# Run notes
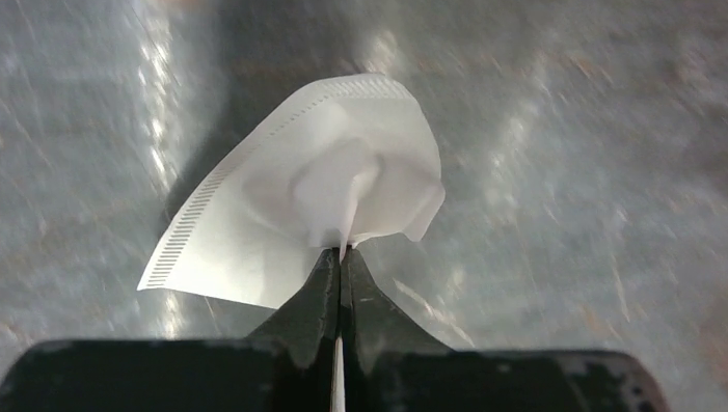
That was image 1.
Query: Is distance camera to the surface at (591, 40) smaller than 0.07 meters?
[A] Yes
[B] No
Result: B
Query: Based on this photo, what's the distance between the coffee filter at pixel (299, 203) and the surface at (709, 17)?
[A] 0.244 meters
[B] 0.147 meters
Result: B
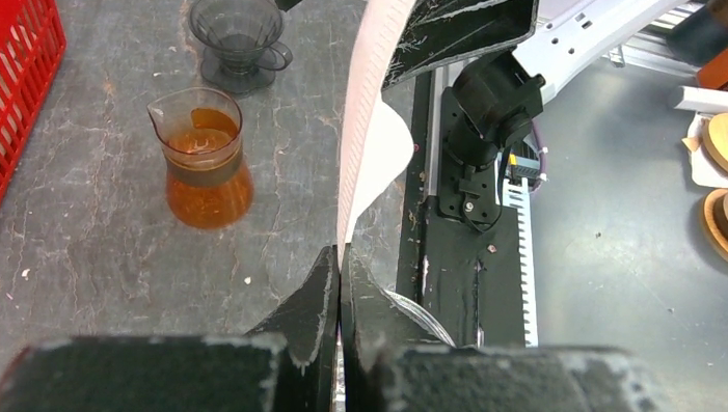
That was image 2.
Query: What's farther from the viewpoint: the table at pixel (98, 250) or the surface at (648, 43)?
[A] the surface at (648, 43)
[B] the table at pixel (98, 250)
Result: A
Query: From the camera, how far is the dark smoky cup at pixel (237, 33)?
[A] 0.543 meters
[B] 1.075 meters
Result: A
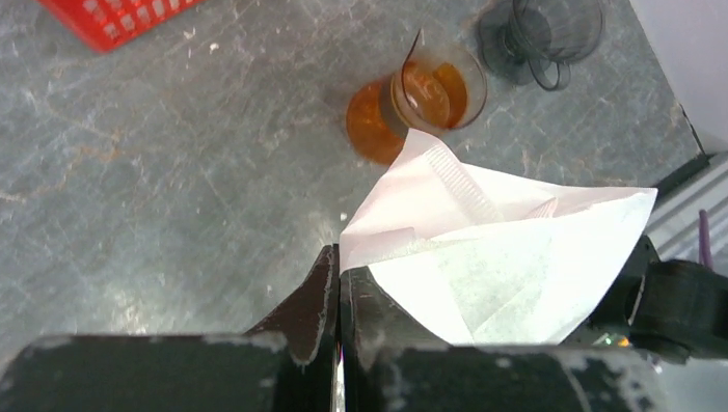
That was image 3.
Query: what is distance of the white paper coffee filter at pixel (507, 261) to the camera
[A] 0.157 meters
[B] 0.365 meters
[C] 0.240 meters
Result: A
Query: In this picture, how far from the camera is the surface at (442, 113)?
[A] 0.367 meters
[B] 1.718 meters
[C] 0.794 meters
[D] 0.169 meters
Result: A
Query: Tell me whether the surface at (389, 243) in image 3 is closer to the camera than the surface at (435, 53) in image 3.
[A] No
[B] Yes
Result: B
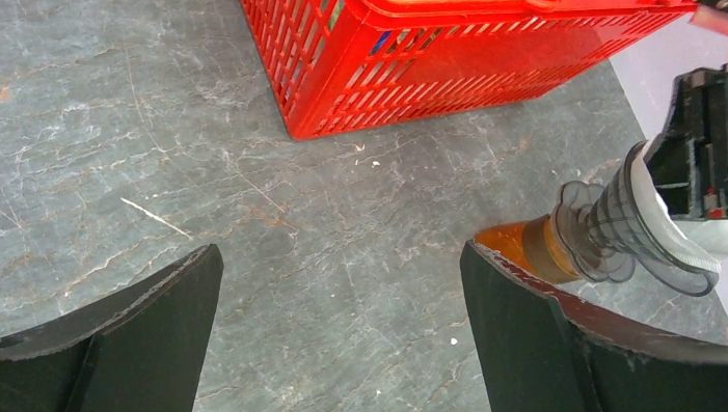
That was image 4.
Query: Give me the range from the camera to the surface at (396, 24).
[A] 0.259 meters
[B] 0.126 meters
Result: A
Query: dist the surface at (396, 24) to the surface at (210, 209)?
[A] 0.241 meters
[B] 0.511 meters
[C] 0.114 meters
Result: A
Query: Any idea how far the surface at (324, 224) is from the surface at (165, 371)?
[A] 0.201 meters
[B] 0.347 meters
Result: B
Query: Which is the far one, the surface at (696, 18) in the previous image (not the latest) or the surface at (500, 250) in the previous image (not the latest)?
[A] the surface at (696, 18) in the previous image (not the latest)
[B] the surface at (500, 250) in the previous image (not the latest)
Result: A
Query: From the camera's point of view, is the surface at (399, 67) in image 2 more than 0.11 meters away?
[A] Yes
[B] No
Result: A
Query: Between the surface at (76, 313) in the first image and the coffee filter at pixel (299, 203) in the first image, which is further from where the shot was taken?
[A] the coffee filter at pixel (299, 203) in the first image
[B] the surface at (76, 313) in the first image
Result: B
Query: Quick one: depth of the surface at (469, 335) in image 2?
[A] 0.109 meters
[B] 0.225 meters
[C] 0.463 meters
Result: C
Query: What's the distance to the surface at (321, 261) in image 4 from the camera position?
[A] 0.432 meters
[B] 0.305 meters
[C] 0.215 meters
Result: A
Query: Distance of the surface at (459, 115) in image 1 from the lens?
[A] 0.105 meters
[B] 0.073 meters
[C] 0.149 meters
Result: C
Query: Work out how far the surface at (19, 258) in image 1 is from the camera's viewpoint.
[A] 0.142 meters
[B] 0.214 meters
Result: A
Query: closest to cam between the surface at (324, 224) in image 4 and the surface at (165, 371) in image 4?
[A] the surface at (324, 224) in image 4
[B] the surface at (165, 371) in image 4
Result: B
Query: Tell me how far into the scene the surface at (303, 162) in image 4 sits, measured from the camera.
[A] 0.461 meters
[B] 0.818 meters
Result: A
